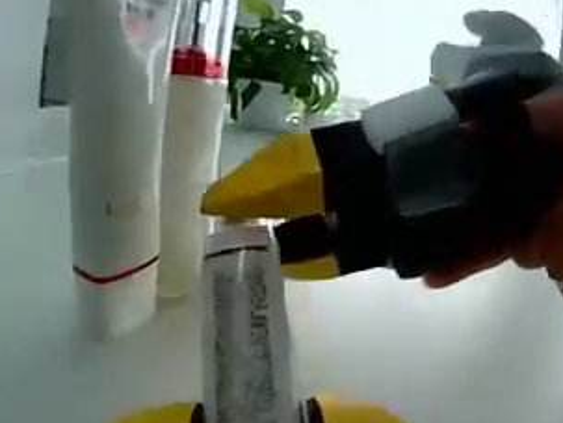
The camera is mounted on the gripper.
measured distance the surface at [311, 199] to the surface at [162, 173] (centimeters):
8.4
the surface at [472, 188] distance from lens (centimeters):
12.1
the surface at [162, 173] z distance from camera (centimeters):
18.2
estimated 3D distance, the surface at [472, 188] to the surface at [417, 58] (centimeters):
239.4
the surface at [283, 203] or the surface at [110, 321] in front:
surface at [283, 203]
